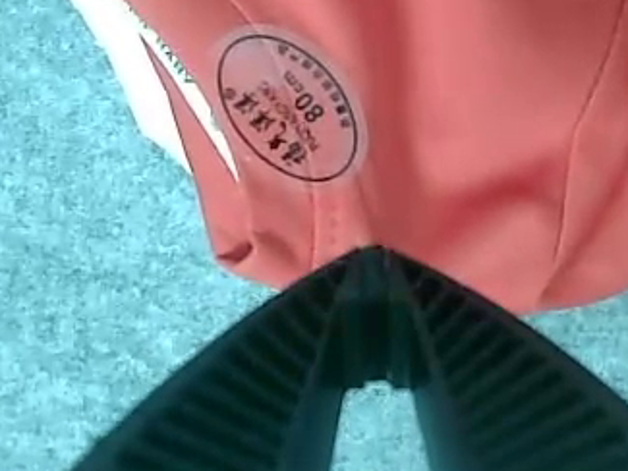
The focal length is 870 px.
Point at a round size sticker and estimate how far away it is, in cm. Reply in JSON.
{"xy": [288, 107], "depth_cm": 17.3}
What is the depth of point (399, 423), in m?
0.246
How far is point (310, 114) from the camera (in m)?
0.173
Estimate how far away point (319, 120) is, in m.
0.174
